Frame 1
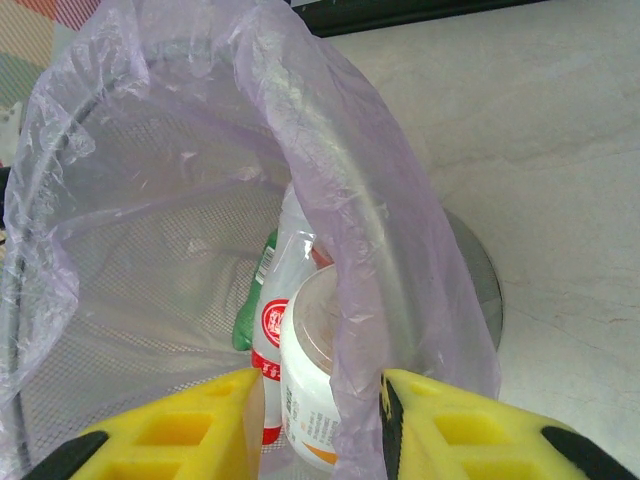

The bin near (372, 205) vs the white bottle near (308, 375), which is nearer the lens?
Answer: the bin
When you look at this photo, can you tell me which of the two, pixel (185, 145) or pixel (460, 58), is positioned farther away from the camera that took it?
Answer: pixel (460, 58)
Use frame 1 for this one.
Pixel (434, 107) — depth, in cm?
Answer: 38.0 cm
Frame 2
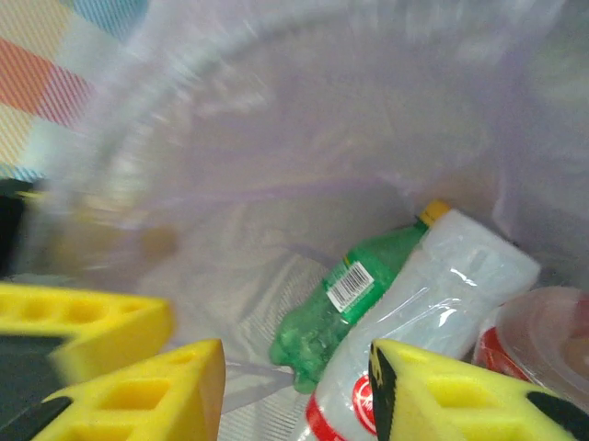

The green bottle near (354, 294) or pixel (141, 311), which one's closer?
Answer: pixel (141, 311)
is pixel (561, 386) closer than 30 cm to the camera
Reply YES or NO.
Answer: YES
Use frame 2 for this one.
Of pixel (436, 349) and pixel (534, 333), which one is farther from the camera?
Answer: pixel (436, 349)
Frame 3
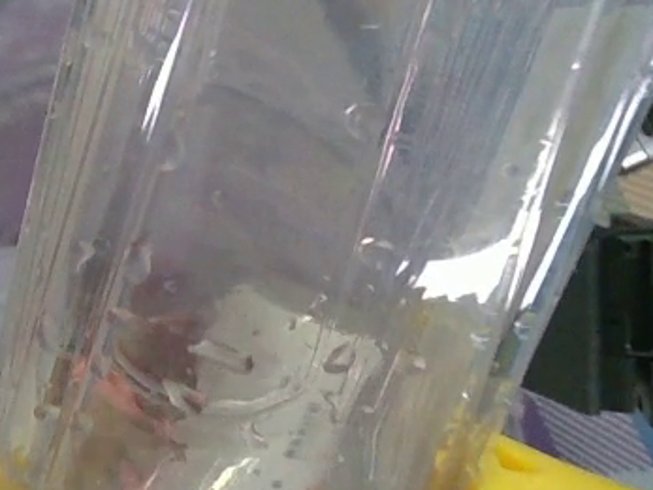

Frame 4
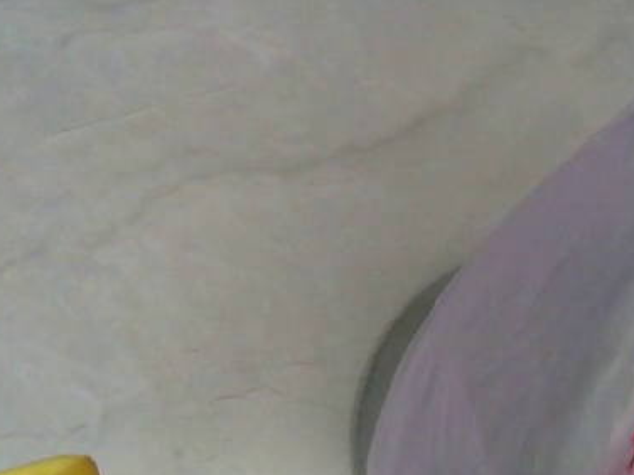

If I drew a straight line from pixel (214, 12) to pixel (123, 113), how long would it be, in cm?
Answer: 7.6 cm
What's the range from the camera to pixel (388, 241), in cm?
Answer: 37.1 cm
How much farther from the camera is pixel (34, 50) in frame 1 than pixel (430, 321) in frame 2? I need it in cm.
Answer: 51.0 cm
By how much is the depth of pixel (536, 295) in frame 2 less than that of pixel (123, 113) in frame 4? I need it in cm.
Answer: 20.4 cm
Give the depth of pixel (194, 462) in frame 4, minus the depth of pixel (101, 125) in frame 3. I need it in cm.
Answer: 27.5 cm
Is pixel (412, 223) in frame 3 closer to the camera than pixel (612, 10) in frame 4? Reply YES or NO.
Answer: YES
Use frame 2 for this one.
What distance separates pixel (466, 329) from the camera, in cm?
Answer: 16.6 cm
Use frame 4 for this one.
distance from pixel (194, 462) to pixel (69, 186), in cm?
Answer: 15.8 cm
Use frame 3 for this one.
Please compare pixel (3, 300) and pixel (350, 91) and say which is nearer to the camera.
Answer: pixel (350, 91)
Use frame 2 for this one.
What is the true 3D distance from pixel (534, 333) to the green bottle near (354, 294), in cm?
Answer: 10.4 cm
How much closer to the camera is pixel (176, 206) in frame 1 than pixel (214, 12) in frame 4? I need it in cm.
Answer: 9.0 cm
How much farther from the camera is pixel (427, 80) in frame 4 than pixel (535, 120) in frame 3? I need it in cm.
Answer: 31.1 cm
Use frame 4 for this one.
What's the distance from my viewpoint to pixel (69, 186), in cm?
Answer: 35.7 cm
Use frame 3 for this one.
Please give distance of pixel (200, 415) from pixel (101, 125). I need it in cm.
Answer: 3.1 cm
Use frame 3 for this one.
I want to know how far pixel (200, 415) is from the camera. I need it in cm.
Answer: 7.3 cm
